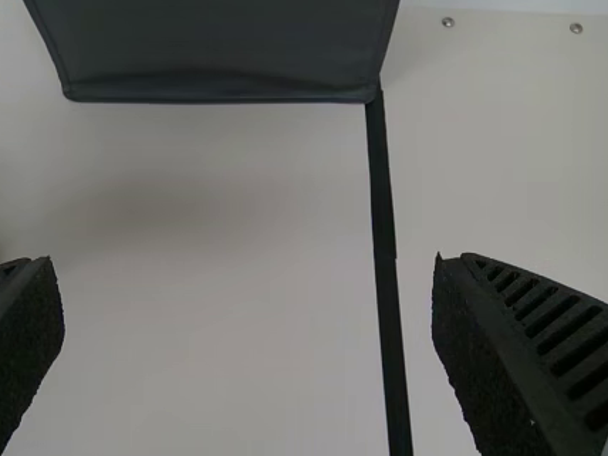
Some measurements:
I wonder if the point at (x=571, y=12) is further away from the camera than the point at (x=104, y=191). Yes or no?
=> Yes
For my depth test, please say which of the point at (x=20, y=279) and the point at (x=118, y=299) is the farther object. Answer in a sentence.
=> When the point at (x=20, y=279) and the point at (x=118, y=299) are compared by camera distance, the farther is the point at (x=118, y=299).
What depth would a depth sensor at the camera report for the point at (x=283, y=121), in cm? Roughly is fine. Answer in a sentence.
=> The depth of the point at (x=283, y=121) is 53 cm.
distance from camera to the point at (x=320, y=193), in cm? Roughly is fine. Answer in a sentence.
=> The depth of the point at (x=320, y=193) is 50 cm.
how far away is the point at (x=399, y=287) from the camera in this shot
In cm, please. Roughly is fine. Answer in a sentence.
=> Measured from the camera, the point at (x=399, y=287) is 46 cm away.
